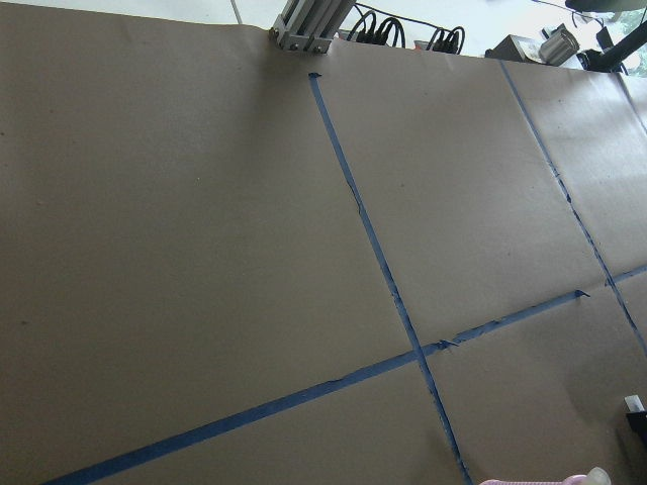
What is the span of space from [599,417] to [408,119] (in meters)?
0.435

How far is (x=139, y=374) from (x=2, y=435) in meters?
0.088

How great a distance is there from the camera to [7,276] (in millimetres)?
331

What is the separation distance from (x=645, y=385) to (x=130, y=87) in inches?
28.58

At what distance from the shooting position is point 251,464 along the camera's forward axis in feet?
1.173

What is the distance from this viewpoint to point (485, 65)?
30.09 inches

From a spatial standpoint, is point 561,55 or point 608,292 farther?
point 561,55

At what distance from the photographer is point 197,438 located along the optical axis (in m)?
0.347

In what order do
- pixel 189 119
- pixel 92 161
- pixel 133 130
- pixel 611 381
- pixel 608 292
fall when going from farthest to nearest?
pixel 608 292
pixel 611 381
pixel 189 119
pixel 133 130
pixel 92 161

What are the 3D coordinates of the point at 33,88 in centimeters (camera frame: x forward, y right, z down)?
(39.3, -24.3, -13.2)

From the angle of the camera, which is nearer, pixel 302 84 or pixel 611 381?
pixel 302 84

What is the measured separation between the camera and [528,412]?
51.2 cm

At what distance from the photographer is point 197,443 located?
0.346 metres

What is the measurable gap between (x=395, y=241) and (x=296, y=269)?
0.130m

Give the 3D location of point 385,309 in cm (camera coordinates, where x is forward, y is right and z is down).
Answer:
(47.6, 6.2, 6.5)

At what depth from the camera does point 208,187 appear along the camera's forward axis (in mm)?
435

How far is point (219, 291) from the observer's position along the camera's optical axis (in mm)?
400

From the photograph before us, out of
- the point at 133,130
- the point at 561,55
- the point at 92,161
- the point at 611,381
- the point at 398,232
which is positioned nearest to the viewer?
the point at 92,161

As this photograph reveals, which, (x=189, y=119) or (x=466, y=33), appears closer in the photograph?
(x=189, y=119)

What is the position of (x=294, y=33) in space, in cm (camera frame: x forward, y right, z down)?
(53.0, -3.3, -23.9)

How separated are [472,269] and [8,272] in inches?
18.15

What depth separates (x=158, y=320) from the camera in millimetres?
367

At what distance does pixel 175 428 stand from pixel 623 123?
99.6 centimetres
